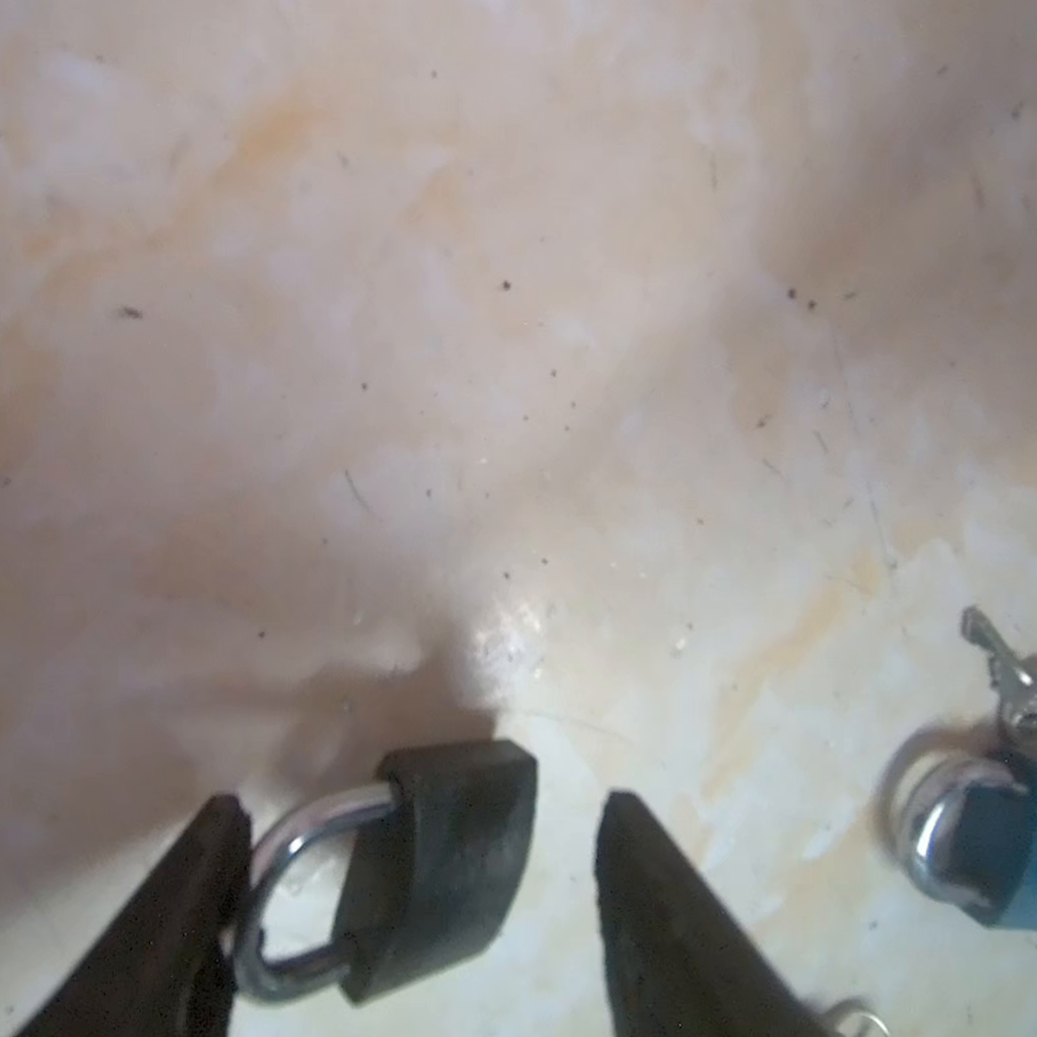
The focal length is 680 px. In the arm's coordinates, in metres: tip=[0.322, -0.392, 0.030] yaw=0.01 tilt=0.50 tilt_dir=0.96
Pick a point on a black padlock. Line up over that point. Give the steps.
Black padlock: at (447, 858)
Spot straight below the gripper: (413, 838)
Error right in the image ≈ 0.006 m
Error up in the image ≈ -0.004 m
Image right, in the arm's axes = (cos(yaw), sin(yaw)) = (cos(0.01), sin(0.01)) = (1.000, 0.010)
Image up, in the arm's axes = (-sin(yaw), cos(yaw)) = (-0.010, 1.000)
Move = error right × image right + error up × image up = 0.006 × (1.000, 0.010) + (-0.004) × (-0.010, 1.000) = (0.006, -0.004) m
Target = tip + move = (0.322, -0.392) + (0.006, -0.004) = (0.328, -0.396) m
Length of the move = √(0.006² + (-0.004)²) = 0.007 m
Lined up to begin with (within 0.02 m)? 0.007 < 0.02, so yes
